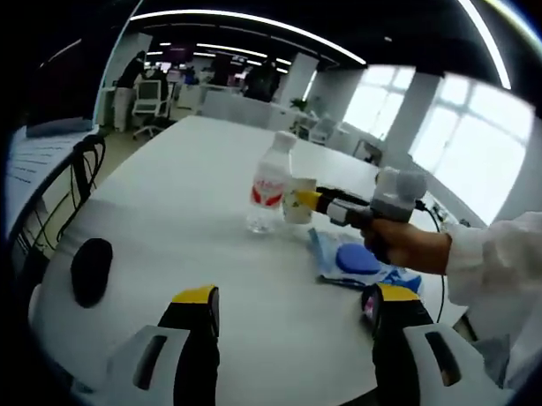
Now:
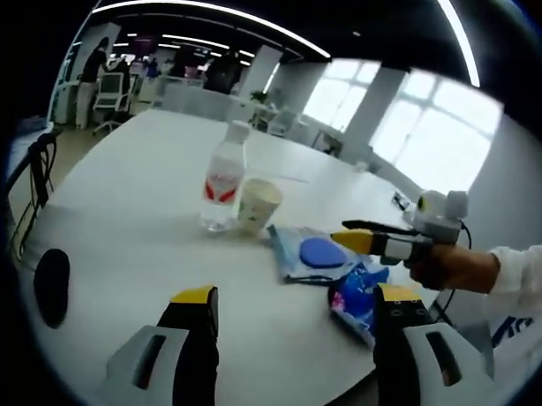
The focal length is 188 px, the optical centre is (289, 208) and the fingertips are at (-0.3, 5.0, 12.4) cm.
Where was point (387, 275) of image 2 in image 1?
[419, 283]
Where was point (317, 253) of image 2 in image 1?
[352, 258]
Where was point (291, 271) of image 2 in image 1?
[326, 272]
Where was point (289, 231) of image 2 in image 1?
[328, 236]
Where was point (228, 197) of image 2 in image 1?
[274, 201]
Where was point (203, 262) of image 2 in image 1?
[246, 260]
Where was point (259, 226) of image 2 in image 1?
[302, 230]
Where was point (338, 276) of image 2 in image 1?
[371, 282]
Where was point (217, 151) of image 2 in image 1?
[264, 159]
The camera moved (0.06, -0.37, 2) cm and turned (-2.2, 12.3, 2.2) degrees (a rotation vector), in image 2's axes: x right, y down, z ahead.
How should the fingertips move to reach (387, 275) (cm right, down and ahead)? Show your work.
Match in image 1: (419, 283)
Lens distortion: too large to triangulate
Depth by eye ≈ 27.7 cm
Right of the camera ≈ 16.7 cm
Down from the camera ≈ 11.6 cm
From the fingertips = (right, down, depth) − fingertips = (16.7, 11.6, 27.7) − (-0.3, 5.0, 12.4) = (17.0, 6.6, 15.3) cm
Would closing now pinch that exact spot? no
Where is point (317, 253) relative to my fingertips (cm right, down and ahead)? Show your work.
Match in image 1: (352, 258)
Lens distortion: small
With the camera's turn undone = (352, 258) rotated by (2.2, -12.3, -2.2) degrees = (311, 247)
Shift in x = 311 − 317 = -6 px, too small to triangulate
Depth by eye ≈ 34.2 cm
Right of the camera ≈ 5.2 cm
Down from the camera ≈ 8.5 cm
From the fingertips = (right, down, depth) − fingertips = (5.2, 8.5, 34.2) − (-0.3, 5.0, 12.4) = (5.5, 3.5, 21.8) cm
Would closing now pinch that exact spot? no
